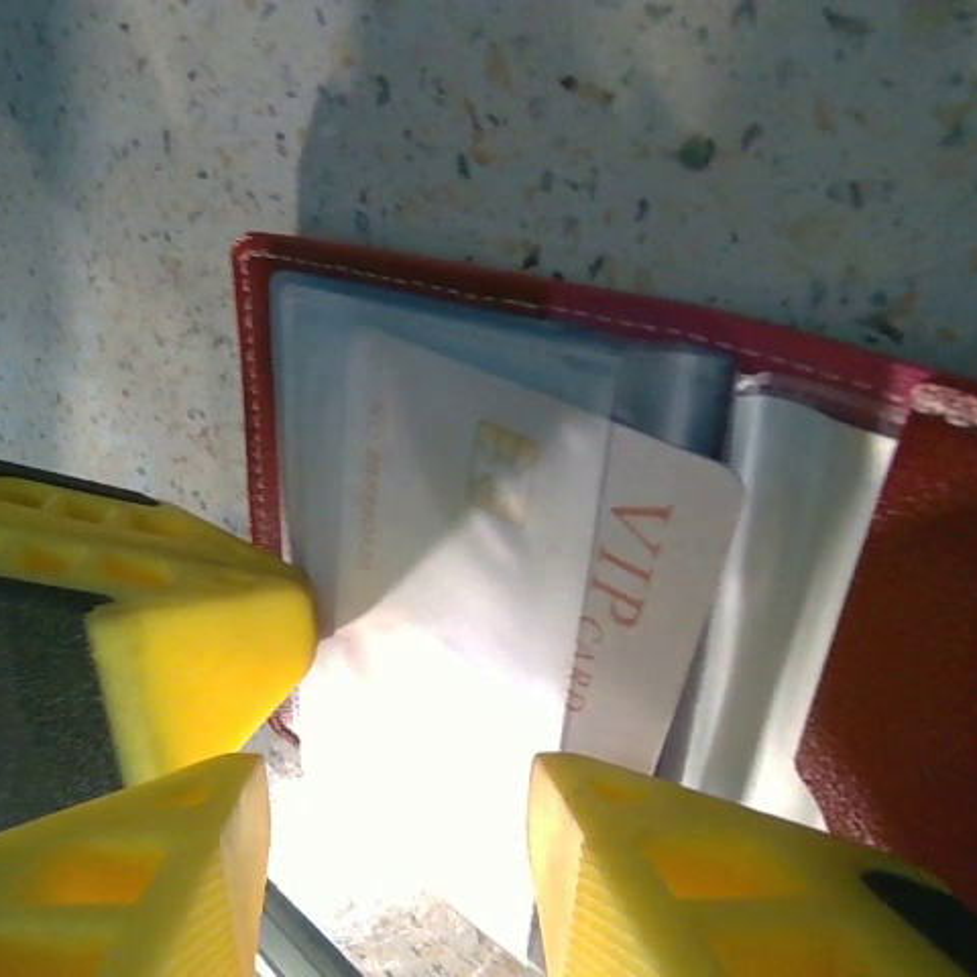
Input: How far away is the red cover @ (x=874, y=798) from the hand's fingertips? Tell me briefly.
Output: Straight-line range from the fingertips to the red cover @ (x=874, y=798): 4.9 centimetres.
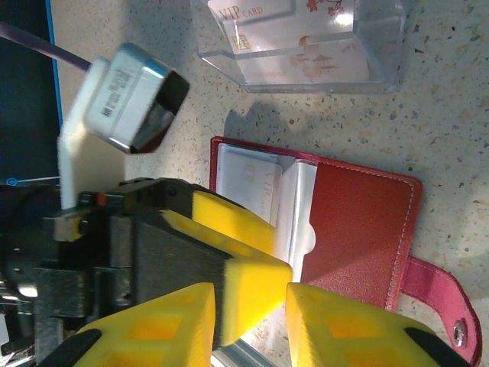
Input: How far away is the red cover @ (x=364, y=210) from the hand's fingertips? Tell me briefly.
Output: Straight-line range from the fingertips to the red cover @ (x=364, y=210): 9.0 centimetres.
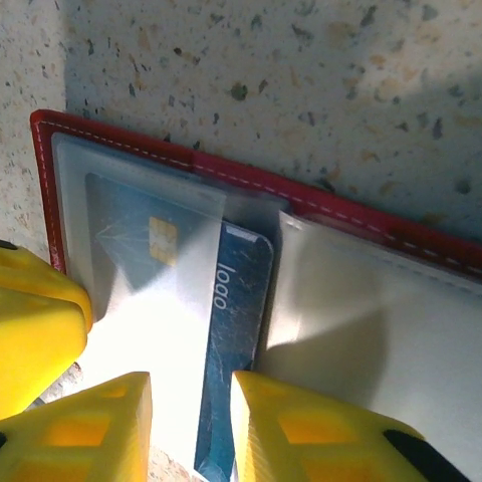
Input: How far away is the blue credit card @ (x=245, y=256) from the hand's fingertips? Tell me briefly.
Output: Straight-line range from the fingertips to the blue credit card @ (x=245, y=256): 3.7 centimetres.
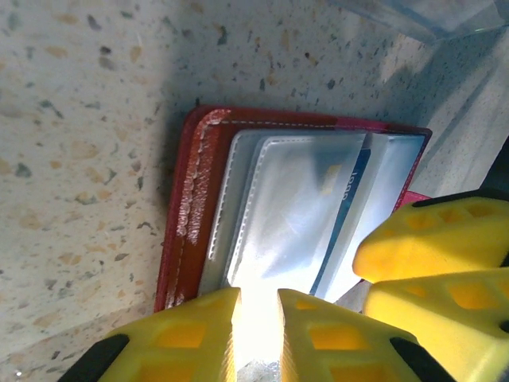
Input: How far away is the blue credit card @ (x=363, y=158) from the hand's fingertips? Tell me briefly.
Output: Straight-line range from the fingertips to the blue credit card @ (x=363, y=158): 6.5 centimetres.
